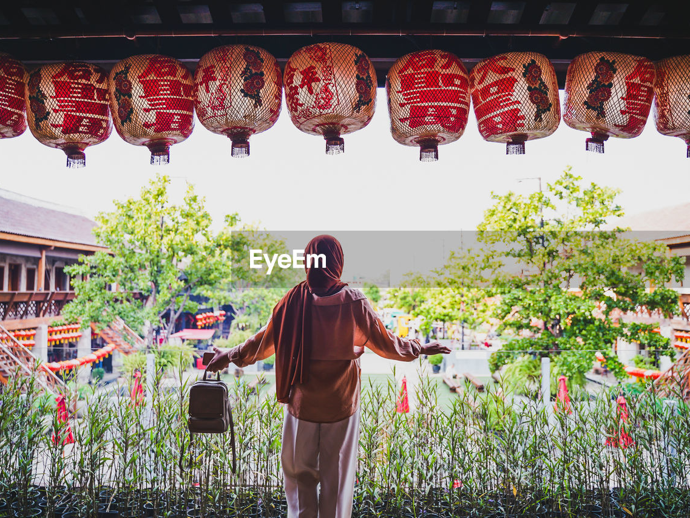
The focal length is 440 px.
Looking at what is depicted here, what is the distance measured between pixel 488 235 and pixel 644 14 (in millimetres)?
5319

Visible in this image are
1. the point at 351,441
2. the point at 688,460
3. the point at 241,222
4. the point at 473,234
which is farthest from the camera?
the point at 241,222

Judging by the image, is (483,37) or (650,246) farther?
(650,246)

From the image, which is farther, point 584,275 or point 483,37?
point 584,275

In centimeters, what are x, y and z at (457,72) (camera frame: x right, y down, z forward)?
(42, -69, 163)

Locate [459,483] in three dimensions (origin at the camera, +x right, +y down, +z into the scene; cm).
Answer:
(47, 93, 183)

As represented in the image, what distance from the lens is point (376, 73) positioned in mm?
2023

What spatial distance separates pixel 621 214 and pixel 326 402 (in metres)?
6.45

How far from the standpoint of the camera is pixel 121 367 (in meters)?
2.17

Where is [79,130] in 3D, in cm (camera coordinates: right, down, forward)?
(-100, -48, 167)

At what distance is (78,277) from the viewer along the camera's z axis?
30.7 ft

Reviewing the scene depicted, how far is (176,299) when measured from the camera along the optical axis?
866 cm

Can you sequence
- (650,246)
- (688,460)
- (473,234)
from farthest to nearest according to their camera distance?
(473,234) → (650,246) → (688,460)

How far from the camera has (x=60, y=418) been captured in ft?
6.23

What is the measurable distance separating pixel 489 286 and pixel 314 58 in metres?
6.00

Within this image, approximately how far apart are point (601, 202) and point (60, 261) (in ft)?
32.6

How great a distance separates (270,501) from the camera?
1.84m

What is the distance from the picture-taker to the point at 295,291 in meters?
1.46

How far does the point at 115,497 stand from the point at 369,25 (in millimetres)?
2178

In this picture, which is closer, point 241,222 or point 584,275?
point 584,275

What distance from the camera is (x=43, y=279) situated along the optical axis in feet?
27.6

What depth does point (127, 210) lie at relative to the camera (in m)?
8.54

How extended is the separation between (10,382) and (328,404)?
1595 mm
